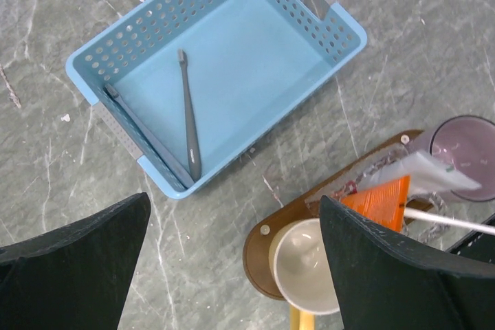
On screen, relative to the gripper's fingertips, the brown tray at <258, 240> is lower.
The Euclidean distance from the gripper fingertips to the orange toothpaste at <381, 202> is 0.15 m.
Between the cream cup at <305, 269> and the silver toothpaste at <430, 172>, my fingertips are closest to the silver toothpaste.
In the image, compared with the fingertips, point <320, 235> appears lower.
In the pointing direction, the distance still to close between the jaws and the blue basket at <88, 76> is 0.23 m.
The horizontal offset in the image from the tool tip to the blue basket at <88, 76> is 0.19 m left.
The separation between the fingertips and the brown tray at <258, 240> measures 0.22 m.
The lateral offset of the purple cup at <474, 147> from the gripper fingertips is 0.26 m right.
